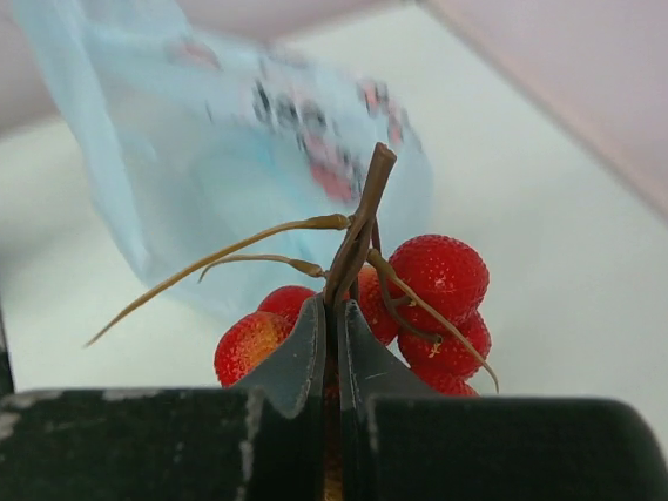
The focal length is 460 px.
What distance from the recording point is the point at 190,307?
0.492 m

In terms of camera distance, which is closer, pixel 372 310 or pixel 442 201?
pixel 372 310

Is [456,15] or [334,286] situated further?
[456,15]

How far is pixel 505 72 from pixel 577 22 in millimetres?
138

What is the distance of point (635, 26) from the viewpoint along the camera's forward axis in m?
0.488

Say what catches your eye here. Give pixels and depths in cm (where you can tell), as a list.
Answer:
- bag [227, 171]
- berries [438, 275]: 16.2 cm

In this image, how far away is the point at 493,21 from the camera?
0.661 meters

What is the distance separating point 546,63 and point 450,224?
270 millimetres

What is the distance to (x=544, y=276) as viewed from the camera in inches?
19.90

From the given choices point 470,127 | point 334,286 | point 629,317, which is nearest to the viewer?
point 334,286

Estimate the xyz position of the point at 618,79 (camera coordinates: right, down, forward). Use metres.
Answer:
(0.328, -0.198, 0.528)

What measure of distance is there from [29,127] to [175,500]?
76.7 cm

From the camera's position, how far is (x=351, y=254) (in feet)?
0.436

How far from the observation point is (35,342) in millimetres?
477

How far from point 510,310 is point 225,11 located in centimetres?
57.0

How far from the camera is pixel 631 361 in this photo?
453 millimetres

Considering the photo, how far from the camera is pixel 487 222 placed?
1.789 feet

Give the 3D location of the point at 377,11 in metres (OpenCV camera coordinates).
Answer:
(0.074, -0.408, 0.783)
